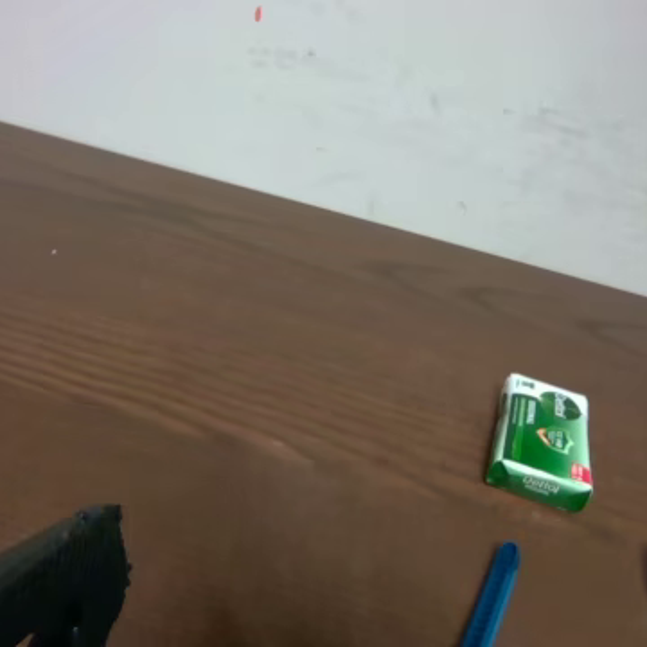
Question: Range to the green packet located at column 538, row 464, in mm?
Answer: 329

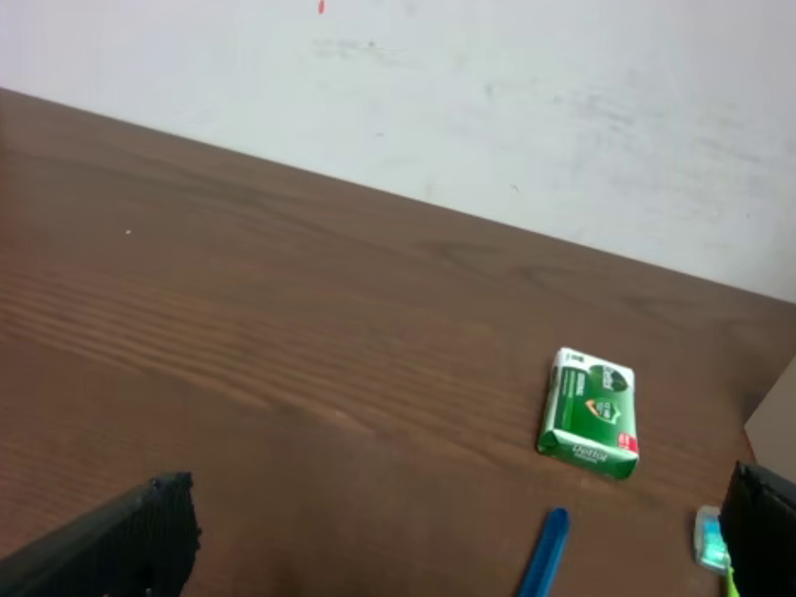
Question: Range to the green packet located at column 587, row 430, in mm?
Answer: 331

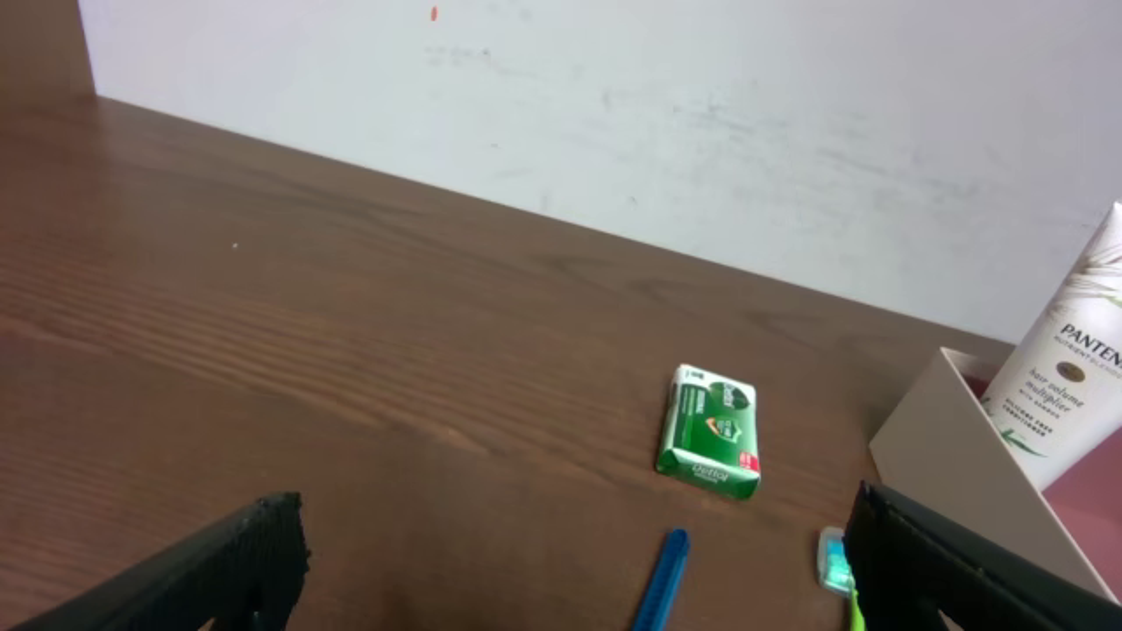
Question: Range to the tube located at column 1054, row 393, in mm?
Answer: 294

